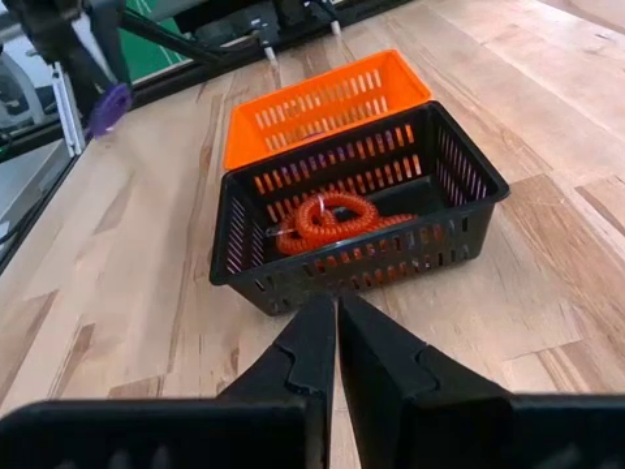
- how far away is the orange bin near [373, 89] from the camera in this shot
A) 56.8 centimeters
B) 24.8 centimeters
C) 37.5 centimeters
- C
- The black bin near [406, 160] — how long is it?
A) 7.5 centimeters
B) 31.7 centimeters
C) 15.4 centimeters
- C
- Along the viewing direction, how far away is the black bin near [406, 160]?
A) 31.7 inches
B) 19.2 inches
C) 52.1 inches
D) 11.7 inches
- D
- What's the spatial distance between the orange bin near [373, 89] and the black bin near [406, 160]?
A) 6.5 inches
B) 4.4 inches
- B
